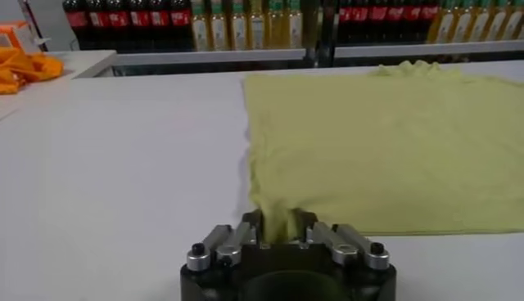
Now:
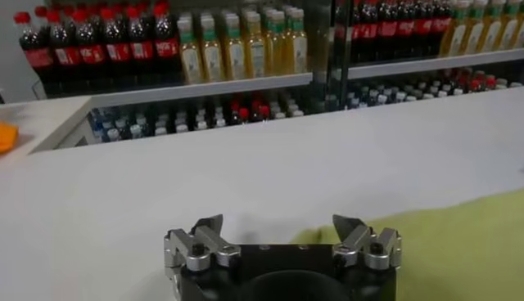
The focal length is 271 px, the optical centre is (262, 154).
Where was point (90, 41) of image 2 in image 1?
[117, 7]
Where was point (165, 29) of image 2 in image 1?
[180, 1]
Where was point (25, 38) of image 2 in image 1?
[67, 2]
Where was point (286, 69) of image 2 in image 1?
[283, 44]
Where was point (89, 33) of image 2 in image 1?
[117, 1]
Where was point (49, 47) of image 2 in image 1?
[85, 10]
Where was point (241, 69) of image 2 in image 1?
[242, 41]
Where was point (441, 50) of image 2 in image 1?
[429, 37]
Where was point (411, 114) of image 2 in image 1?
[353, 73]
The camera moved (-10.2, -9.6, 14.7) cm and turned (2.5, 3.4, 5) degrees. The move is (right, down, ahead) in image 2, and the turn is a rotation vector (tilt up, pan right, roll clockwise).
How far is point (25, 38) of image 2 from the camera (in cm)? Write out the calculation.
In image 1: (67, 2)
Lens distortion: small
With the camera's turn undone = (67, 2) rotated by (-2.5, -3.4, -5) degrees = (34, 29)
Disparity in x = 34 - 25 = 9 px, too small to triangulate
Depth ~ 74.1 cm
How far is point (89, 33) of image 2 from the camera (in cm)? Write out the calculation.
In image 1: (117, 1)
Lens distortion: small
With the camera's turn undone = (117, 1) rotated by (-2.5, -3.4, -5) degrees = (87, 25)
Disparity in y = 25 - 33 = -8 px, too small to triangulate
Depth ~ 76.4 cm
